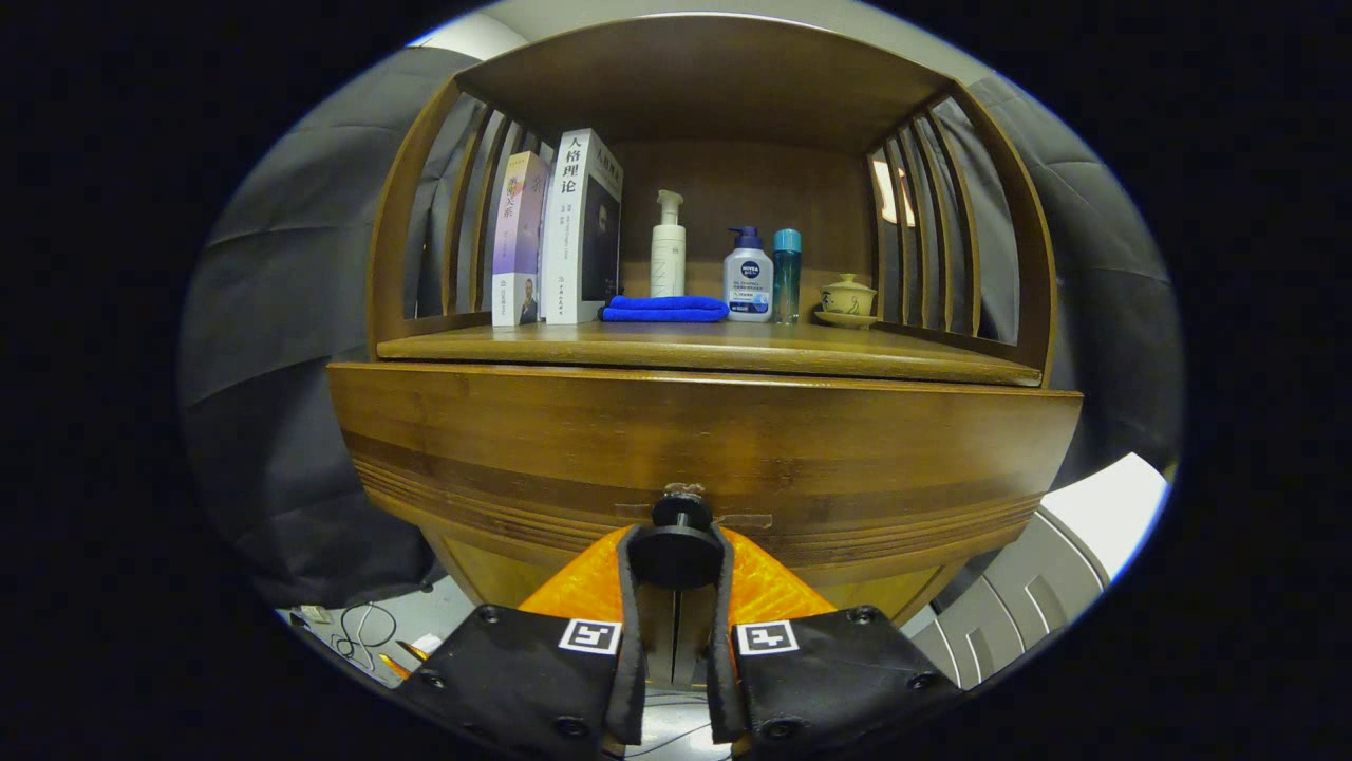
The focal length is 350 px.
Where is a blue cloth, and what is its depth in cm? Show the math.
Position in the image: (669, 308)
Edge pixels: (603, 309), (728, 309)
Size in pixels = 728 - 603 = 125 px
True size ~ 13.3 cm
Depth = focal length * true size / size in pixels = 350 * 13.3 / 125 = 37.2 cm
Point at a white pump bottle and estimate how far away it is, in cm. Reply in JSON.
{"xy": [669, 234], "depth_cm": 38.4}
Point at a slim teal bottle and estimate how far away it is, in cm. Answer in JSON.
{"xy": [786, 239], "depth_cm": 38.2}
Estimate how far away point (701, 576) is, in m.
0.12
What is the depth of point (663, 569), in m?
0.12
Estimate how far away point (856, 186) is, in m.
0.42
